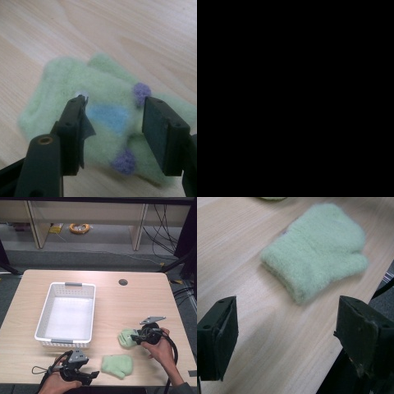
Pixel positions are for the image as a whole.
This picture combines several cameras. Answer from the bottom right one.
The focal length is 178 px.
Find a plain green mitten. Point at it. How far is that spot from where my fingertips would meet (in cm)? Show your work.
Where the fingertips would meet: at (290, 305), depth: about 11.2 cm
Plain green mitten: at (315, 249), depth: about 15.9 cm
Forward = object depth - fingertip depth = 15.9 - 11.2 = 4.7 cm
Right of the fingertips: about 2.7 cm
Down from the fingertips: about -4.7 cm
Distance = sqrt(forward^2 + right^2 + down^2) = sqrt(4.7^2 + 2.7^2 + (-4.7)^2) = 7.2 cm
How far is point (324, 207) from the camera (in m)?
0.188
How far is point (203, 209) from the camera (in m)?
0.181
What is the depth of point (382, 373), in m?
0.068
